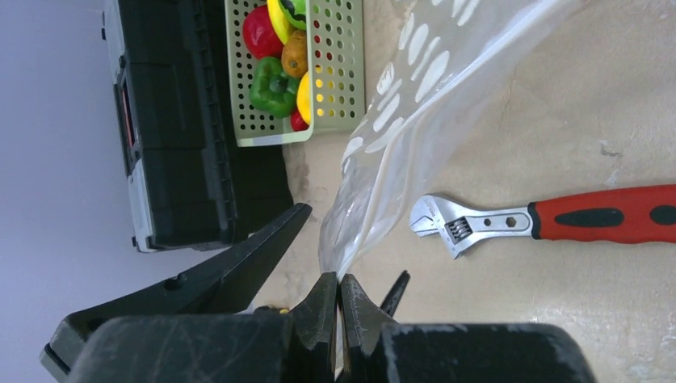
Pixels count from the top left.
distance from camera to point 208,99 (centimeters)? about 49.8 cm
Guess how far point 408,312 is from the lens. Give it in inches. about 15.6 in
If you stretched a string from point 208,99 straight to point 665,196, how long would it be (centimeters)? about 49.7 cm
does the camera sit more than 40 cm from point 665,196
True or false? false
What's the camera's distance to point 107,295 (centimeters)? about 63.0 cm
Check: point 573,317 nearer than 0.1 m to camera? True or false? false
